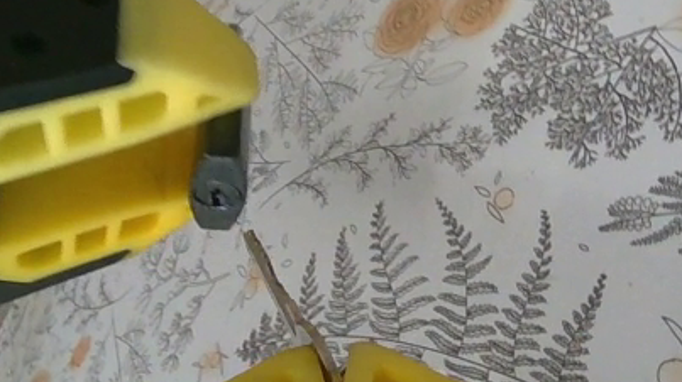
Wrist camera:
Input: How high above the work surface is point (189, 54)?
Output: It's 116 millimeters up.
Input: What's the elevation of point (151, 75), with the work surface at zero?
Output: Its height is 123 millimeters.
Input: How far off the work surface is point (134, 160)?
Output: It's 105 millimeters up.
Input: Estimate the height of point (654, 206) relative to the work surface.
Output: It's 0 millimeters up.
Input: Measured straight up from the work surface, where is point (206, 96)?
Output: Its height is 108 millimeters.
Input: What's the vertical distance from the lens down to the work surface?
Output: It's 159 millimeters up.
